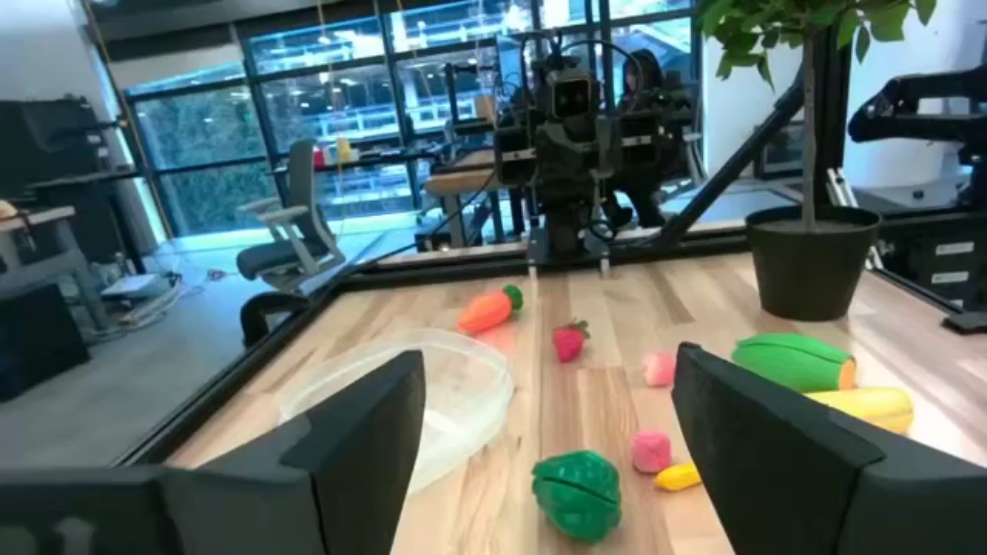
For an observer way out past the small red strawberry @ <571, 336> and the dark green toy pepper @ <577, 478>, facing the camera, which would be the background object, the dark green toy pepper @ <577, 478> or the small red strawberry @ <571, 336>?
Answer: the dark green toy pepper
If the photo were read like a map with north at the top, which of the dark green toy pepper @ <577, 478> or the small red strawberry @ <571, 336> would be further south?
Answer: the dark green toy pepper
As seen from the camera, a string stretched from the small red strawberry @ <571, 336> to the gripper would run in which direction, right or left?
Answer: left
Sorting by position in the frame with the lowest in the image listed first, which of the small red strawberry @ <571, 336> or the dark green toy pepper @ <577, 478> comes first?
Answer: the dark green toy pepper
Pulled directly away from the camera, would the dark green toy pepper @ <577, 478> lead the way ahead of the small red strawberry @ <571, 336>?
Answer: no
